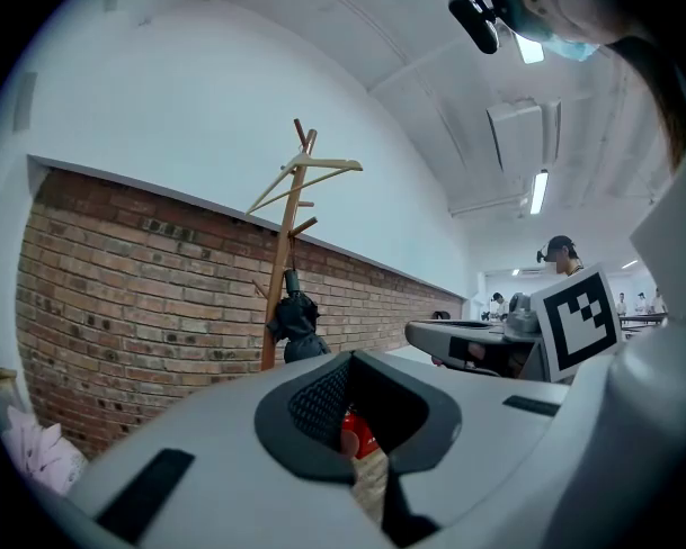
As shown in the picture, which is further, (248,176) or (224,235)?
(224,235)

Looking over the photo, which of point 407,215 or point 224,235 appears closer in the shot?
point 224,235

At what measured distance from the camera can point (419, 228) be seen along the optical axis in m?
1.649

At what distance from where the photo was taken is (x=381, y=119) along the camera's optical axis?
134.0 cm

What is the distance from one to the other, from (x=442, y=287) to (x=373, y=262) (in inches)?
56.97

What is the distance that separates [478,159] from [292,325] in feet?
10.911

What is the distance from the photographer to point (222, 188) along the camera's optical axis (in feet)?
1.680

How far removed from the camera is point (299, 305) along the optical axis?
37.6 centimetres

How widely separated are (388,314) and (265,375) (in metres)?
1.404

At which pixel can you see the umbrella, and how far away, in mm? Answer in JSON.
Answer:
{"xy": [295, 323], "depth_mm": 371}

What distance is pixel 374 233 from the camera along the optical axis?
3.634 ft

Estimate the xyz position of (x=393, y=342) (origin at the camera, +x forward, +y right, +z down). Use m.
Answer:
(1.426, 0.451, 0.612)

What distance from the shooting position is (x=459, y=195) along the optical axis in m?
2.746

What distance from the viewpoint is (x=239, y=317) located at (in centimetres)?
66.3

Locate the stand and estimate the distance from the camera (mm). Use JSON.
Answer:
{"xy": [283, 268], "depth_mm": 426}

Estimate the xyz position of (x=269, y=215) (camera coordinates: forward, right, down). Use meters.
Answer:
(0.640, -0.297, -0.239)

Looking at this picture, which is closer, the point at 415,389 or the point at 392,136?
the point at 415,389

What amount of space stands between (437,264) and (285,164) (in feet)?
6.461

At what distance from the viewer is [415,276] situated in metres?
1.486
